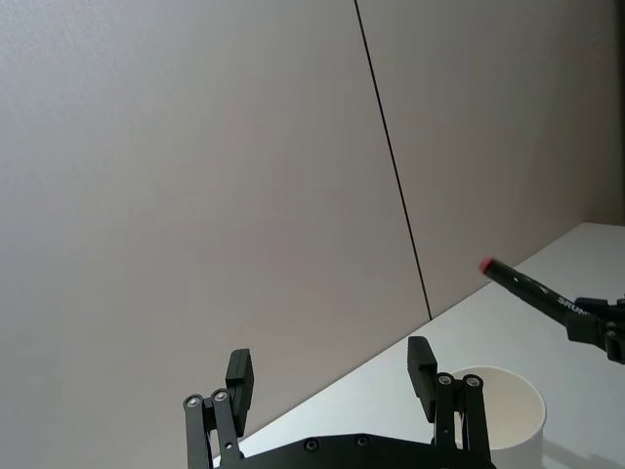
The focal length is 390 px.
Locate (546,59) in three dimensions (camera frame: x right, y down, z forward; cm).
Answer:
(40.6, -29.6, 66.6)

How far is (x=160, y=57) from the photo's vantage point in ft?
1.309

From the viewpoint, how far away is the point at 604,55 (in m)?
0.737

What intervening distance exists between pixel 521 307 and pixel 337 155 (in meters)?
0.369

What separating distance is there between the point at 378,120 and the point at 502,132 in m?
0.253

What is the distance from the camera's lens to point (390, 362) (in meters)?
0.549

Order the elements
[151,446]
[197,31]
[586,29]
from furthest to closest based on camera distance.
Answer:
1. [586,29]
2. [151,446]
3. [197,31]

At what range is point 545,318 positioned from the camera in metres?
0.548

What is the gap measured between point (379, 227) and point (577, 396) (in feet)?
0.985

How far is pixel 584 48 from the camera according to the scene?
2.324 feet

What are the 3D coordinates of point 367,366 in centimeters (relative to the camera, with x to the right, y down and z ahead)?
(7.7, 19.9, 55.2)

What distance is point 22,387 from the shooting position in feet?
1.234

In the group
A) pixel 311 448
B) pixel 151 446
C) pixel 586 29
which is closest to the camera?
pixel 311 448

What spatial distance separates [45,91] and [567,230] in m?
0.865

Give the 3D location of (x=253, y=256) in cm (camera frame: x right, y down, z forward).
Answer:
(-7.4, 3.4, 47.0)

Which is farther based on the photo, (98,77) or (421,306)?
(421,306)

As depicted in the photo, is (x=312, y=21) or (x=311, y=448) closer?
(x=311, y=448)

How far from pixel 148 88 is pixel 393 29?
33.1 cm

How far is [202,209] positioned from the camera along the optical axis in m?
0.436

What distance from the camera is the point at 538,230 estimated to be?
71.4cm

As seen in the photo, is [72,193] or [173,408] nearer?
[72,193]

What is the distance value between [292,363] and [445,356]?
8.34 inches

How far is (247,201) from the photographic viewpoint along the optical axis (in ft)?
1.506
